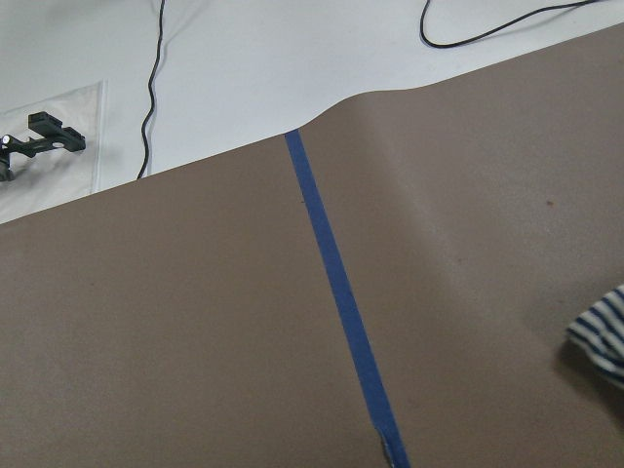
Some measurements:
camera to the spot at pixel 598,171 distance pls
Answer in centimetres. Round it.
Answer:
25 cm
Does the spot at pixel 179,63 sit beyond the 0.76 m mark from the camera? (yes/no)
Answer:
No
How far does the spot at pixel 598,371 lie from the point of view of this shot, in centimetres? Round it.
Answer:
20 cm
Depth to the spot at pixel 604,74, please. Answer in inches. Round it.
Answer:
11 in
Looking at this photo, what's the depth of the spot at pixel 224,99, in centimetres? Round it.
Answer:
52 cm
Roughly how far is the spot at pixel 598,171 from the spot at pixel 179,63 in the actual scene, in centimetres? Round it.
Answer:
49 cm
